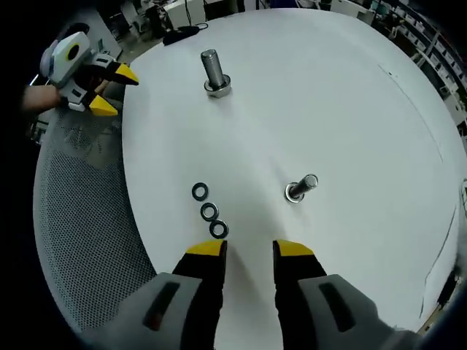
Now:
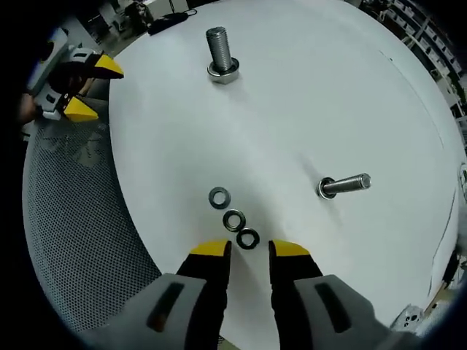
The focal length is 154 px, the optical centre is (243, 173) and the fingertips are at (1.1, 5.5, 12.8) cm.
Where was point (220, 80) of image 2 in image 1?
[214, 94]
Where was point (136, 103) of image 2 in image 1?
[147, 108]
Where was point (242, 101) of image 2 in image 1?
[231, 113]
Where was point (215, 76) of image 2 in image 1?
[210, 91]
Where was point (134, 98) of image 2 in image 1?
[146, 103]
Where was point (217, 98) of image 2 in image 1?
[211, 110]
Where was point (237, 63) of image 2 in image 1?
[228, 80]
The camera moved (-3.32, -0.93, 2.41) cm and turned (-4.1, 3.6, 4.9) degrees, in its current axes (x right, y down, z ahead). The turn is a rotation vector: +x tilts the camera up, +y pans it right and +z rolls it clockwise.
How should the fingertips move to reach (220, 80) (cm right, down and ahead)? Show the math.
Match in image 1: (214, 94)
Lens distortion: large, but it has little effect on this depth
Without the rotation = (214, 94) rotated by (4.1, -3.6, -4.9) degrees = (195, 82)
Shift in x = 195 - 220 = -25 px
Pixels from centre = 195 - 243 = -48 px
Depth = (focal length × move right - pixels from centre × move ahead) / shift = (154 × (-3.32) - (-48) × 2.41) / (-25) = (-511.28 - (-115.68)) / (-25) = -395.6 / (-25) = 15.8 cm
Right of the camera ≈ -2.7 cm
Down from the camera ≈ -11.1 cm
Offset = (right, down, depth) - fingertips = (-2.7, -11.1, 15.8) - (1.1, 5.5, 12.8) = (-3.8, -16.6, 3.0) cm
Between the fingers? no
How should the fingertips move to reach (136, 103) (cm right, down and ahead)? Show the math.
Match in image 1: (147, 108)
Lens distortion: large, but it has little effect on this depth
Without the rotation = (147, 108) rotated by (4.1, -3.6, -4.9) degrees = (123, 101)
Shift in x = 123 - 136 = -13 px
Pixels from centre = 123 - 243 = -120 px
Depth = (focal length × move right - pixels from centre × move ahead) / shift = (154 × (-3.32) - (-120) × 2.41) / (-13) = (-511.28 - (-289.2)) / (-13) = -222.08 / (-13) = 17.1 cm
Right of the camera ≈ -15.9 cm
Down from the camera ≈ -10.5 cm
Offset = (right, down, depth) - fingertips = (-15.9, -10.5, 17.1) - (1.1, 5.5, 12.8) = (-17.0, -16.0, 4.3) cm
Between the fingers? no
